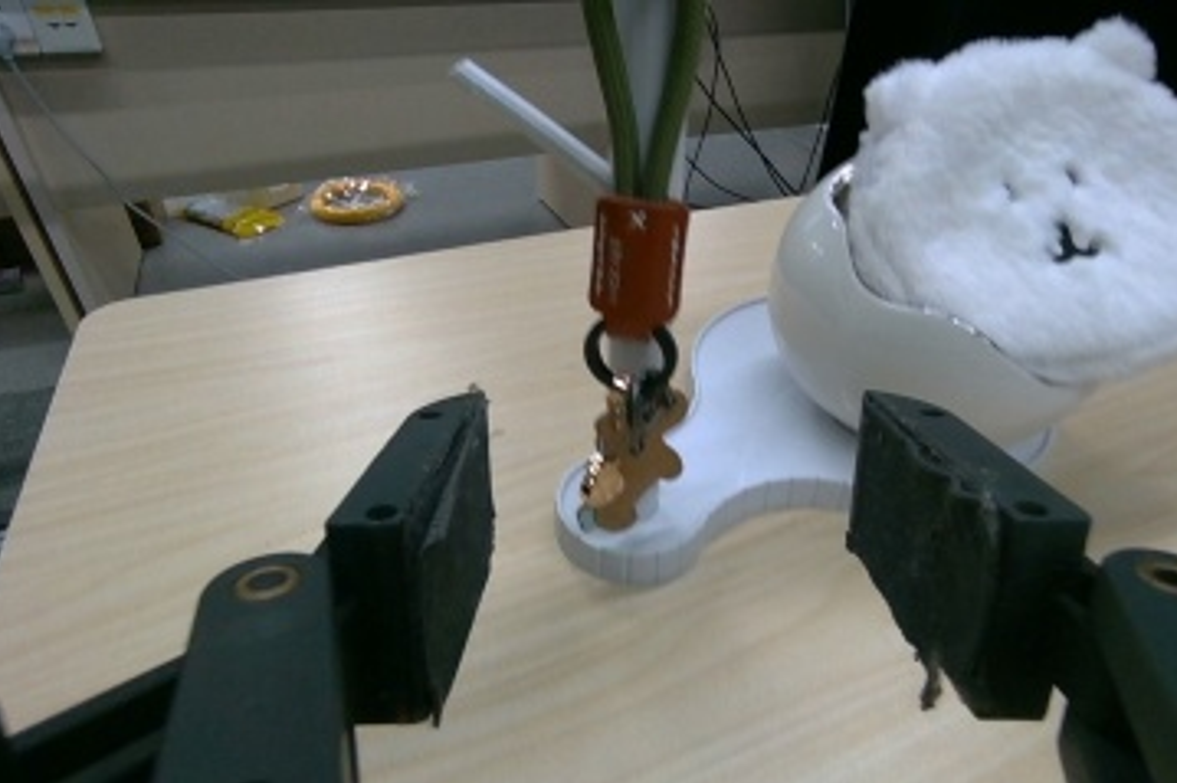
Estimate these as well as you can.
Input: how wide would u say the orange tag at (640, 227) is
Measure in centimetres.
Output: 2.3 cm
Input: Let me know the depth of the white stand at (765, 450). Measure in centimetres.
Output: 29.8 cm
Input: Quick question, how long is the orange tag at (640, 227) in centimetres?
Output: 3.7 cm
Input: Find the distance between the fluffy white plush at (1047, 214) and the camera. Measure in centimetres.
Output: 25.5 cm
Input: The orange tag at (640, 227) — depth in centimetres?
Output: 18.3 cm
